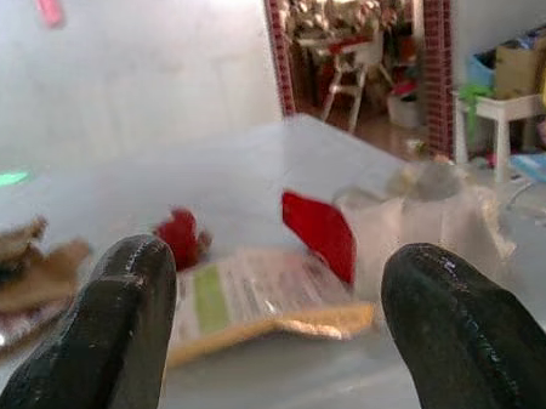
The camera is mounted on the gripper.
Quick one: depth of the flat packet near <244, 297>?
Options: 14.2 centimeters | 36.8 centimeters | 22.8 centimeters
36.8 centimeters

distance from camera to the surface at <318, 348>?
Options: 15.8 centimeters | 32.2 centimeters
32.2 centimeters

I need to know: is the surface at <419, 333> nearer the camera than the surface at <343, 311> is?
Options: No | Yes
Yes

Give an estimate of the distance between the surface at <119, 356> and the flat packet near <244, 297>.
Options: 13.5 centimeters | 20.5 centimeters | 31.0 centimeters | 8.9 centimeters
31.0 centimeters

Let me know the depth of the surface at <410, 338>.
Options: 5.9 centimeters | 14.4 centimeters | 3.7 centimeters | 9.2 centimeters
9.2 centimeters

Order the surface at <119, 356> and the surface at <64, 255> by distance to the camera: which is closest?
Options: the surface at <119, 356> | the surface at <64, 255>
the surface at <119, 356>

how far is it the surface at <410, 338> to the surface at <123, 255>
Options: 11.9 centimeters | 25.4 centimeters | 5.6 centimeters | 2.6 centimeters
5.6 centimeters

